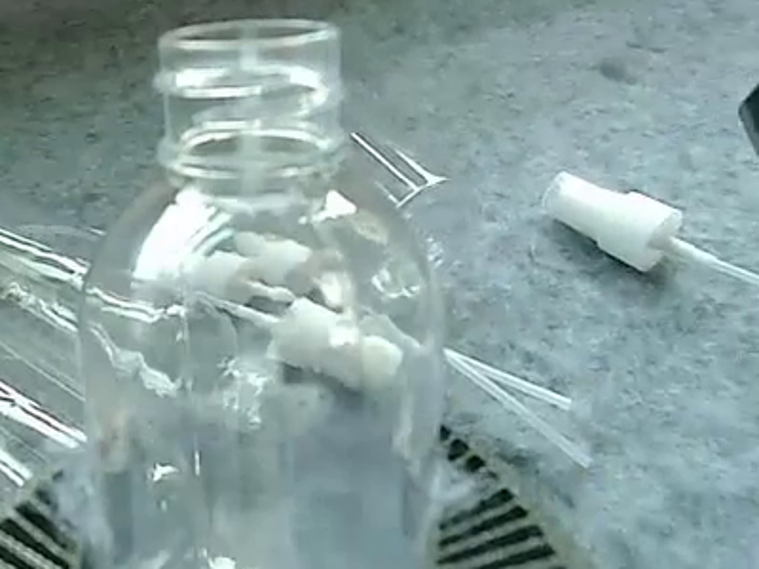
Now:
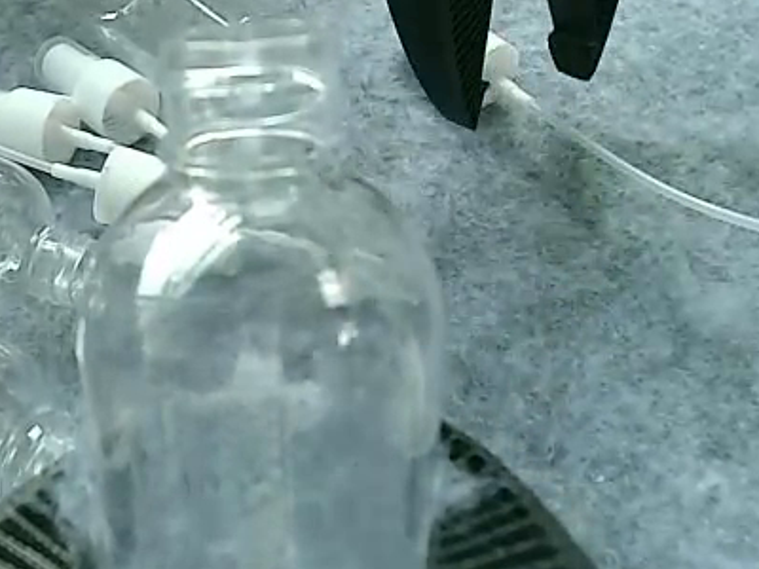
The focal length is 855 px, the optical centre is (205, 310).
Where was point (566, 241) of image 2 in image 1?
[734, 435]
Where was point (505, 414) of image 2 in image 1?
out of view
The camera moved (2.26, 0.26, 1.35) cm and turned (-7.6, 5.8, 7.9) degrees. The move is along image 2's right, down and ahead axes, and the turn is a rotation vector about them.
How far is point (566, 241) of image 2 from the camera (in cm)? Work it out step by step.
Match in image 1: (734, 435)
Lens distortion: small
Without the rotation = (734, 435) rotated by (7.6, -5.8, -7.9) degrees = (623, 254)
Parallax in x = 623 - 566 = 57 px
Pixels from centre = 623 - 205 = 418 px
Depth = (focal length · move right - pixels from centre · move ahead) / parallax = (855 · 2.26 - 418 · 1.35) / 57 = (1932.3 - 564.3) / 57 = 1368 / 57 = 24.0 cm
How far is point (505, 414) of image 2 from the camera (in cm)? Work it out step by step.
Match in image 1: out of view, so can't triangulate
Depth ≈ 21.3 cm
